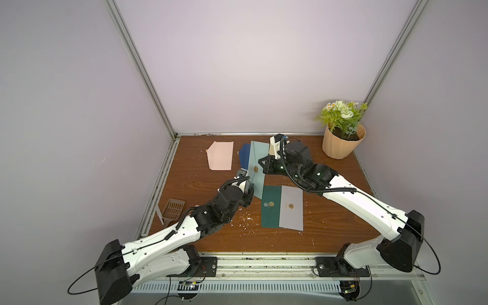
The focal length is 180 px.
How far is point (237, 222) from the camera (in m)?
0.867
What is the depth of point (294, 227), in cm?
85.1
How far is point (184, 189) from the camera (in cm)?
98.9
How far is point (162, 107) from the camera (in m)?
1.103
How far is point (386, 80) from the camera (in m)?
0.929
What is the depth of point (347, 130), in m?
1.022
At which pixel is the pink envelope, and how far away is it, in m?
(220, 154), 1.129 m
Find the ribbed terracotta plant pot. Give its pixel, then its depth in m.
(335, 147), 1.009 m
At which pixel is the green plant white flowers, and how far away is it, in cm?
(342, 116), 89.9 cm
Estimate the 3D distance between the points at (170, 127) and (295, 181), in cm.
95.8
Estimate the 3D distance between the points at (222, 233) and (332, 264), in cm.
48.1
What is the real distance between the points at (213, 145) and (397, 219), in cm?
95.7
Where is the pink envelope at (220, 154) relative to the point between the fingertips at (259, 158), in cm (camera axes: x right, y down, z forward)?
-22.3, -1.0, 39.9
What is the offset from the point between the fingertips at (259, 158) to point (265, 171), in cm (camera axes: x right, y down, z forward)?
1.5, 3.8, -9.3
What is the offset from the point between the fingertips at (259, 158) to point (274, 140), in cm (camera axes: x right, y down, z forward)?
5.1, -6.9, -6.0
